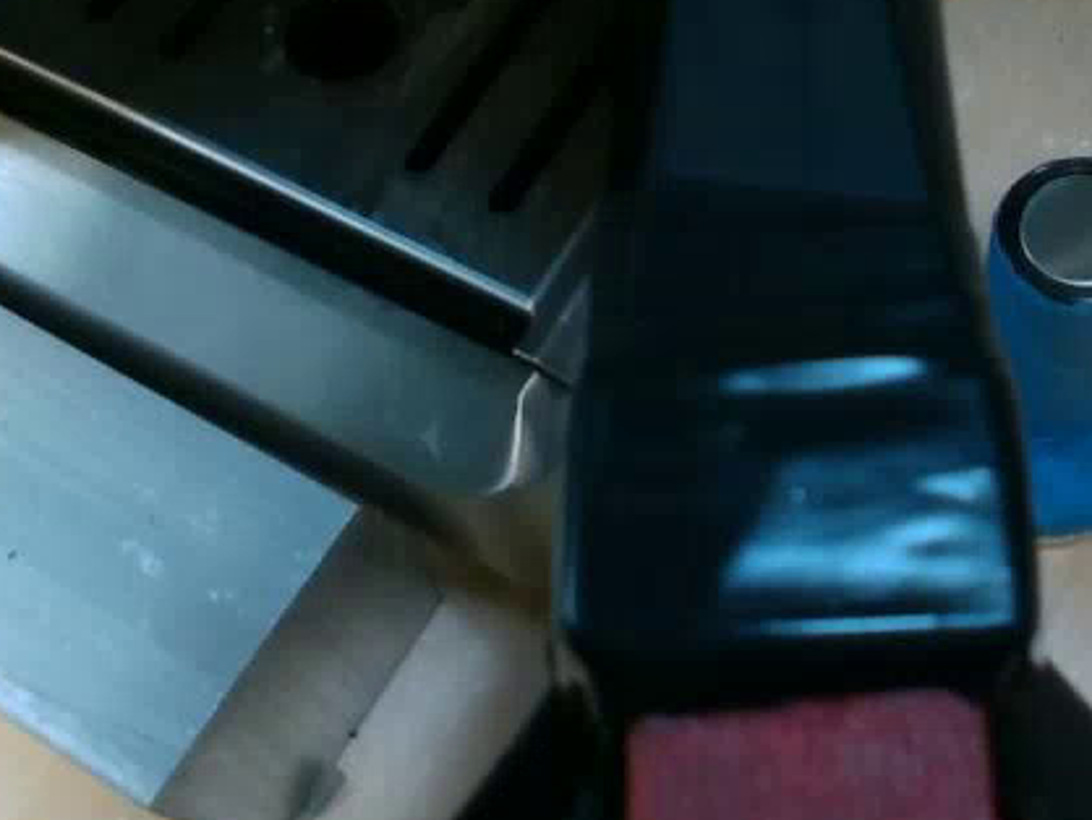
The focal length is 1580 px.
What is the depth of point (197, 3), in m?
0.267
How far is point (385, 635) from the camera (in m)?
0.266
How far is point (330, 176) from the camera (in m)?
0.251
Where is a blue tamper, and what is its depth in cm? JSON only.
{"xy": [1080, 346], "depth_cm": 23.3}
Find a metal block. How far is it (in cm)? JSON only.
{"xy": [92, 567], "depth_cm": 23.5}
